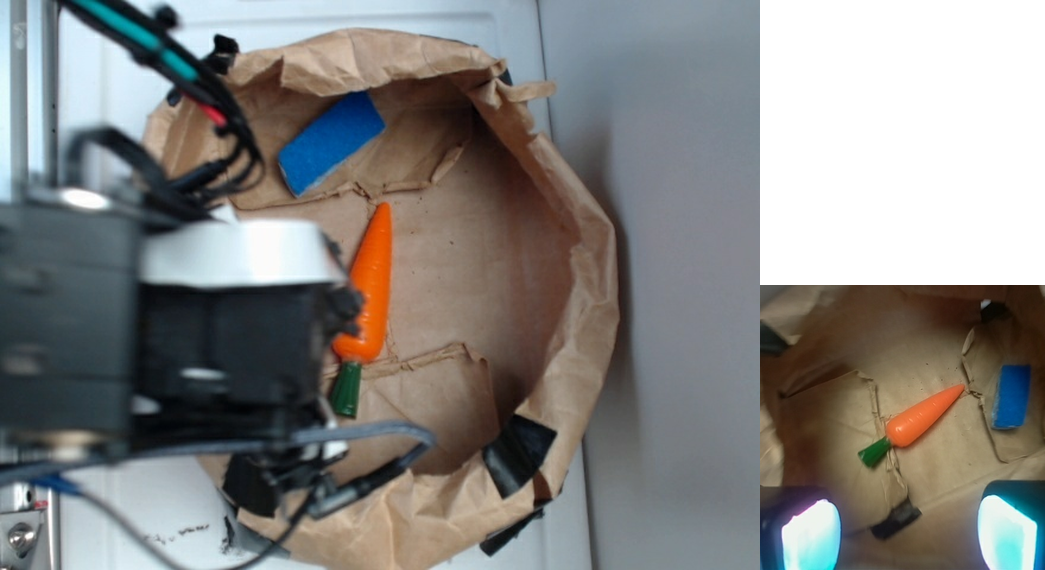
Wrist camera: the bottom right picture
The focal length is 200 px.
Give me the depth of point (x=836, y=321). Approximately 17.9 centimetres
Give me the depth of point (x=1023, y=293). Approximately 13.9 centimetres
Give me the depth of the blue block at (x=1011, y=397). Approximately 18.3 centimetres
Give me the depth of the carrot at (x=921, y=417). Approximately 18.6 centimetres
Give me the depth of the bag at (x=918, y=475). Approximately 19.8 centimetres
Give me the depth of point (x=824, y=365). Approximately 20.7 centimetres
